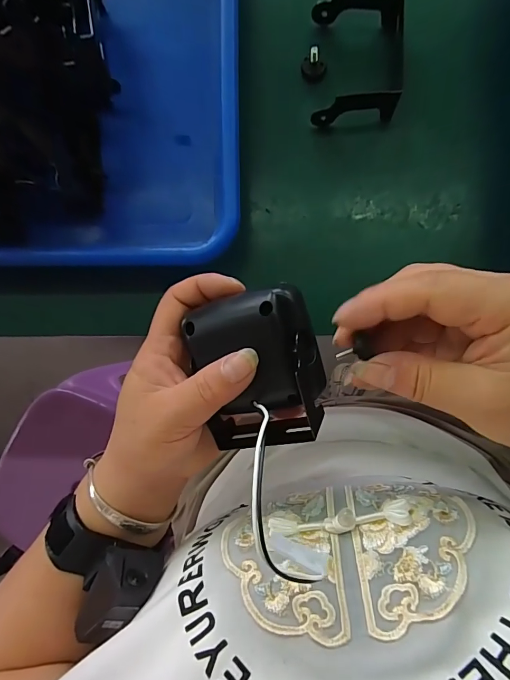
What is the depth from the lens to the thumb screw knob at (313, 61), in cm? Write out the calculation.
Edges: (314, 44), (314, 82)
Actual span across the line of sight ≈ 2.5 cm
Span in pixels = 82 - 44 = 38 px
Focal length ≈ 390 px
Depth = focal length · actual span / span in pixels = 390 · 2.5 / 38 = 25.7 cm
